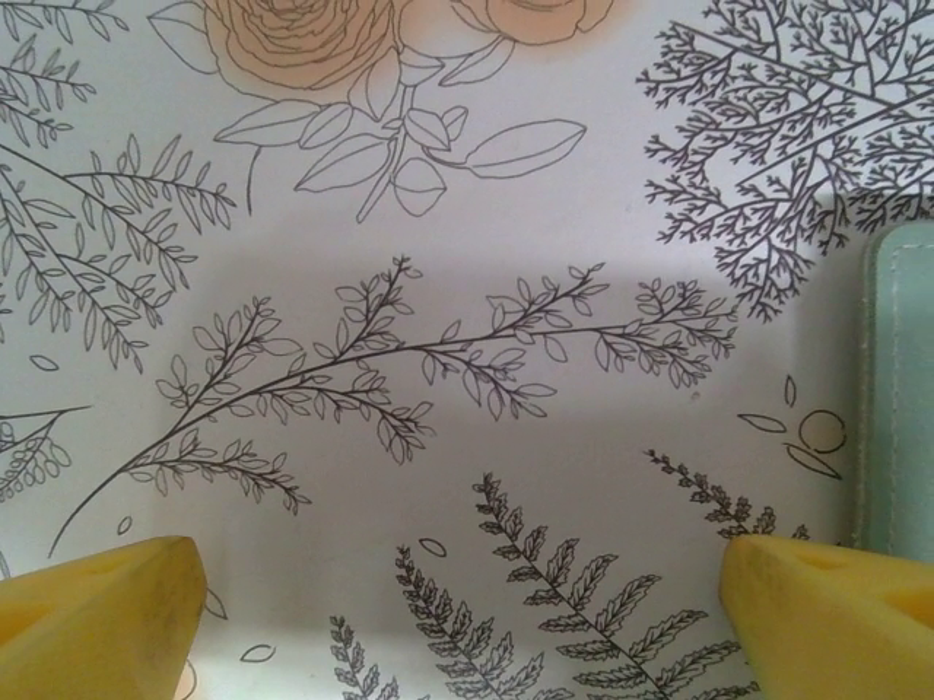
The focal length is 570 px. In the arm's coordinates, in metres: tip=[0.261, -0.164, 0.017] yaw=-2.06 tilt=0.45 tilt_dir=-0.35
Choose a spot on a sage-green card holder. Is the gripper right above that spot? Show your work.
Sage-green card holder: pixel (896, 393)
Where the gripper would land: (484, 547)
Error right in the picture ≈ 0.061 m
Error up in the picture ≈ 0.027 m
Picture right, in the arm's axes = (cos(yaw), sin(yaw)) = (cos(-2.06), sin(-2.06)) = (-0.470, -0.883)
Picture up, in the arm's axes = (-sin(yaw), cos(yaw)) = (0.883, -0.470)
Move = error right × picture right + error up × picture up = 0.061 × (-0.470, -0.883) + 0.027 × (0.883, -0.470) = (-0.005, -0.067) m
Goal = tip + move = (0.261, -0.164) + (-0.005, -0.067) = (0.256, -0.231) m
Distance to move = √((-0.005)² + (-0.067)²) = 0.067 m
Lined up (within 0.02 m)? 0.067 ≥ 0.02, so no
